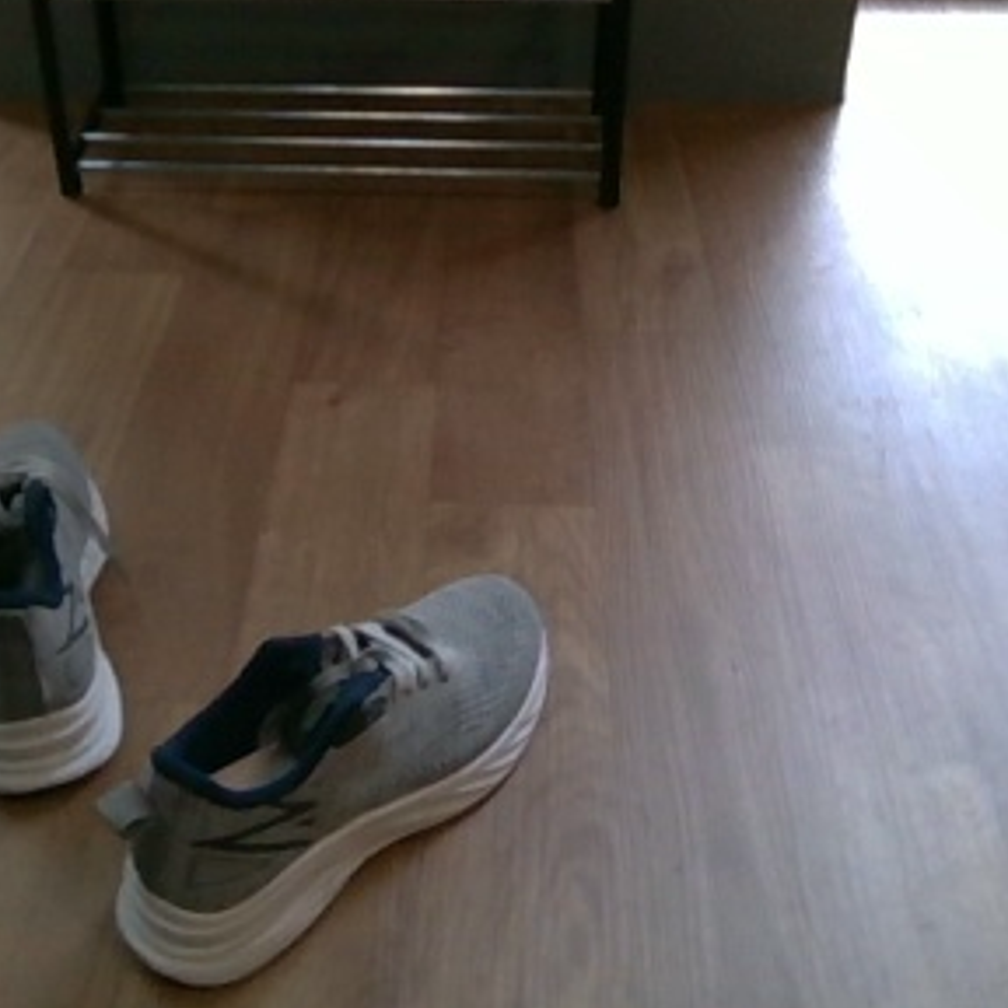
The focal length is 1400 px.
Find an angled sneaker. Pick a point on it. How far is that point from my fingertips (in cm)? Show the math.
Where the fingertips would meet: at (530, 669), depth ≈ 10.0 cm
Angled sneaker: at (362, 733), depth ≈ 64.0 cm
Forward = object depth − fingertip depth = 64.0 − 10.0 = 54.0 cm
Right of the fingertips ≈ -3.5 cm
Down from the fingertips ≈ 15.1 cm
Distance = √(forward² + right² + down²) = √(54.0² + (-3.5)² + 15.1²) = 56.2 cm
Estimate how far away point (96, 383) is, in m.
1.01
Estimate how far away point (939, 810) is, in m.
0.70
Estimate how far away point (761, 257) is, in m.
1.15
